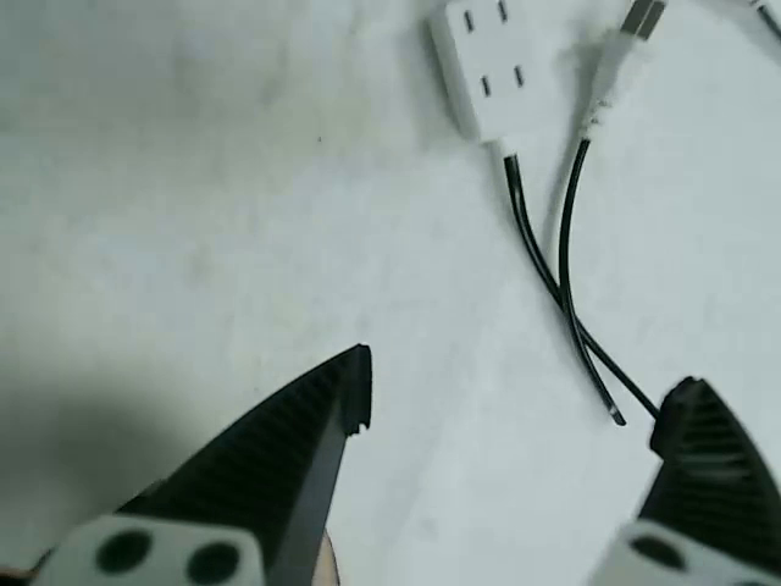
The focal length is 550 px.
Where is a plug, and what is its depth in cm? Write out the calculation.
Pixel: (478, 36)
Endpoints: (445, 78), (527, 56)
Span in pixels = √((527 - 445)² + (78 - 56)²) = 85 px
True span ≈ 3.1 cm
Depth = focal length × true span / span in pixels = 550 × 3.1 / 85 = 20.1 cm
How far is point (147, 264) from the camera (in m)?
0.217
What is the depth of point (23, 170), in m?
0.205
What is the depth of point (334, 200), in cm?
22.1
